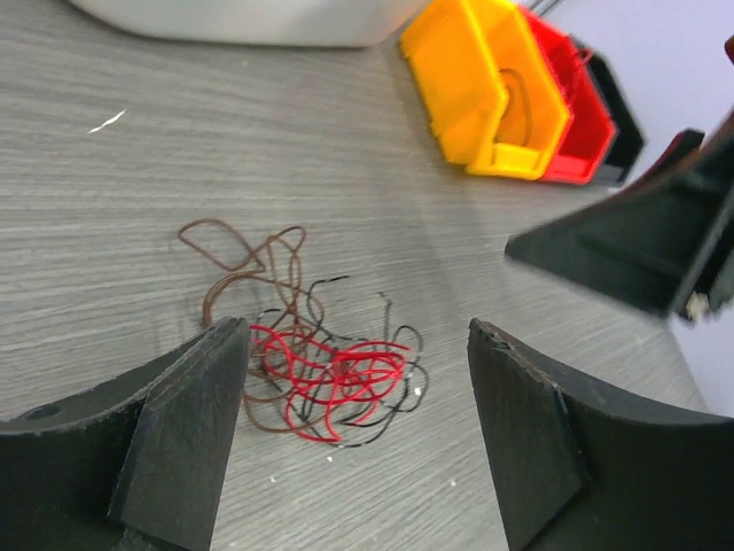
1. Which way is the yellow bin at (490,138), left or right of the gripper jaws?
From what I can see, right.
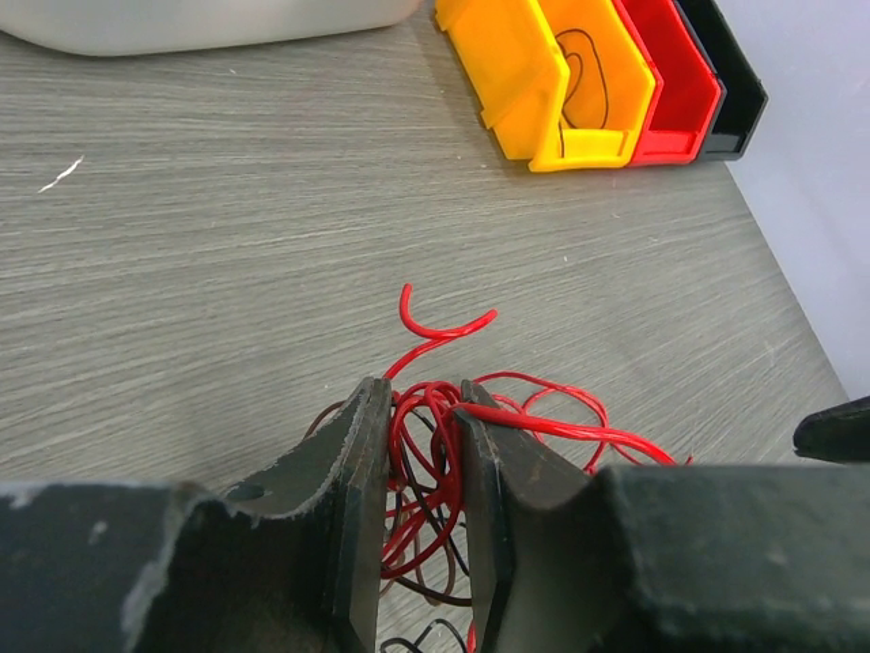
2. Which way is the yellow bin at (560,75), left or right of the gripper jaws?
From what I can see, right.
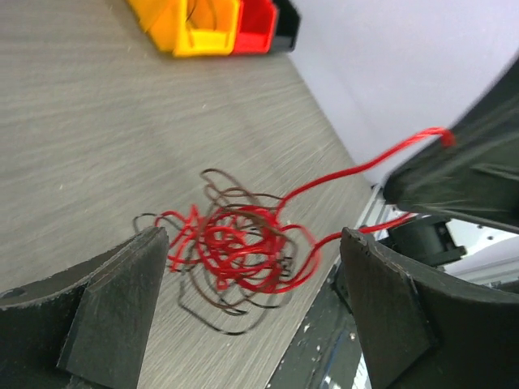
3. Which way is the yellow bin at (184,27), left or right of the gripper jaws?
From what I can see, left.
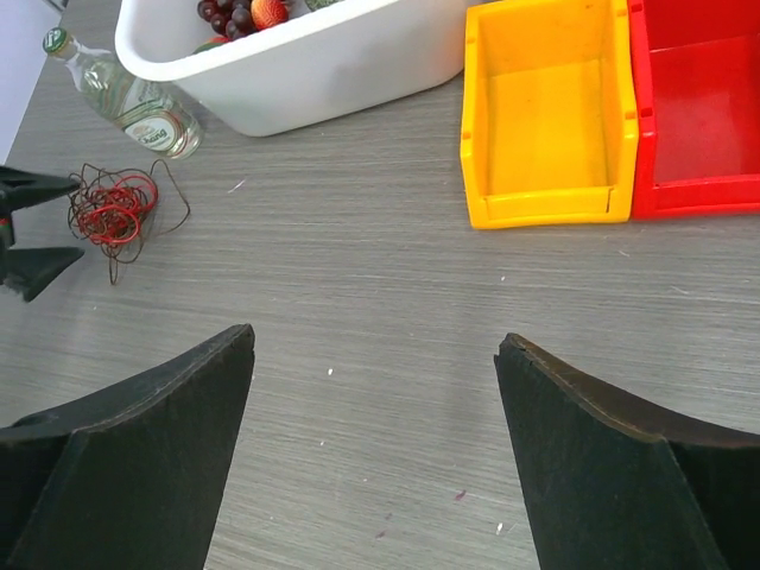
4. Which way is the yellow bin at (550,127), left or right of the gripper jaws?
From what I can see, right.
